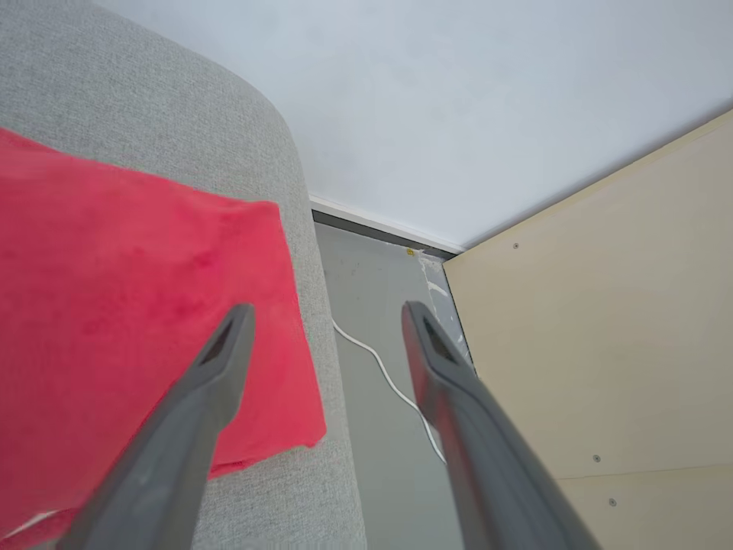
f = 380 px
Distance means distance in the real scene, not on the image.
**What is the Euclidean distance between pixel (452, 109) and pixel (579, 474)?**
around 759 millimetres

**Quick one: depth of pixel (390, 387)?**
around 748 millimetres

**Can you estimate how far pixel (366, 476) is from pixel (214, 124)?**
around 589 millimetres

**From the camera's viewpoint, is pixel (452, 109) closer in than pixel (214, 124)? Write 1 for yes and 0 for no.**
0

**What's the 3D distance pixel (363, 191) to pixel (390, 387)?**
around 406 millimetres

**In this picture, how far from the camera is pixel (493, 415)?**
around 74 millimetres

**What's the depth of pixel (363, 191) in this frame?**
around 796 millimetres

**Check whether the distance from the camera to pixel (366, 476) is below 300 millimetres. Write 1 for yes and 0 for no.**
0

